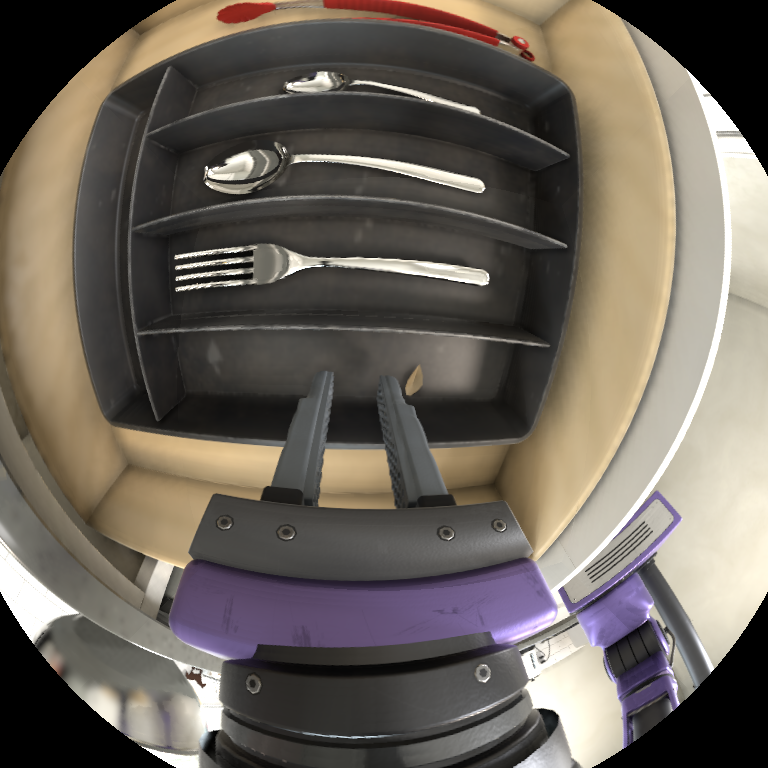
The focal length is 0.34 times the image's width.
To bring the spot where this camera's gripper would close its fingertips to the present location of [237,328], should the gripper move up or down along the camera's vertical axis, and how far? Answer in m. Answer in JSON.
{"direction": "up", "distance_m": 0.031}

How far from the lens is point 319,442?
97 mm

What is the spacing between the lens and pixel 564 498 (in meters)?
0.158

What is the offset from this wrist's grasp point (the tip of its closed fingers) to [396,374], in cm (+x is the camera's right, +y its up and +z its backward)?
(2.7, 0.8, -2.8)

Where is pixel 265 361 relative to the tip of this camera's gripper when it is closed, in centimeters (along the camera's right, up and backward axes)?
(-6.9, 1.7, -1.2)

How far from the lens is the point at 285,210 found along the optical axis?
0.120m

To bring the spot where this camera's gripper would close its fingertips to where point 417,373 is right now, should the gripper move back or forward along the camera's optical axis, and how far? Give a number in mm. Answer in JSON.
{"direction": "forward", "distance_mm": 27}

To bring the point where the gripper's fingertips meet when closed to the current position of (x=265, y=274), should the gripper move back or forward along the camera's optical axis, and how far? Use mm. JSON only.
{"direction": "back", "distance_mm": 34}

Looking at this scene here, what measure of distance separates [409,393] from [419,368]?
2.2cm

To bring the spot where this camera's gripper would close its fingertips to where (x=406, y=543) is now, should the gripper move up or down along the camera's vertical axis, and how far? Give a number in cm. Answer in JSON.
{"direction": "down", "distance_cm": 3.5}

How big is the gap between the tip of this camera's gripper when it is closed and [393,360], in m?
0.038

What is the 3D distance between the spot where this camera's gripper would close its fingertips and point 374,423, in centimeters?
3.1

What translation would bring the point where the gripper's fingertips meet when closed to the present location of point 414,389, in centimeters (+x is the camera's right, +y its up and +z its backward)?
(4.1, -0.3, -3.2)

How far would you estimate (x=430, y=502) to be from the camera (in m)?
0.074

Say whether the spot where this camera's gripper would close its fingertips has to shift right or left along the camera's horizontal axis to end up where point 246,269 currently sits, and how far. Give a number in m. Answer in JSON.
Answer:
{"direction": "left", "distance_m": 0.064}

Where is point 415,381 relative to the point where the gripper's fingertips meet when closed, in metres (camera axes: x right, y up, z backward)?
(0.042, 0.003, -0.029)

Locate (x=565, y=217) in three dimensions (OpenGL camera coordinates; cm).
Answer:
(12.0, 11.0, -12.0)

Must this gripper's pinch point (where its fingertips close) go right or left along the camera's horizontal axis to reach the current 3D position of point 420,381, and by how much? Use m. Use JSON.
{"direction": "right", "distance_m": 0.045}
